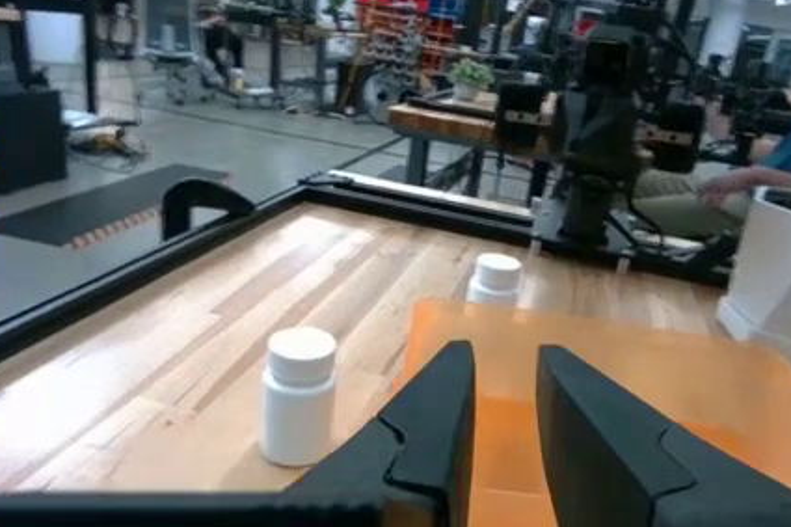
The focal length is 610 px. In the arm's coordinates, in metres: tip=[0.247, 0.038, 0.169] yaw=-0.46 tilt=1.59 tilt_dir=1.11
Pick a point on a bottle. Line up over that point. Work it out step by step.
Bottle: pixel (300, 349)
Going straight down, the gripper lands: below the image
Gap right in the image ≈ -0.080 m
Gap up in the image ≈ 0.193 m
Image right, in the arm's axes = (cos(yaw), sin(yaw)) = (cos(-0.46), sin(-0.46)) = (0.896, -0.444)
Image up, in the arm's axes = (-sin(yaw), cos(yaw)) = (0.444, 0.896)
Move = gap right × image right + gap up × image up = -0.080 × (0.896, -0.444) + 0.193 × (0.444, 0.896) = (0.014, 0.208) m
Goal = tip + move = (0.247, 0.038) + (0.014, 0.208) = (0.261, 0.246) m
Length of the move = √(0.014² + 0.208²) = 0.208 m
Already lined up (within 0.02 m)? 0.208 ≥ 0.02, so no
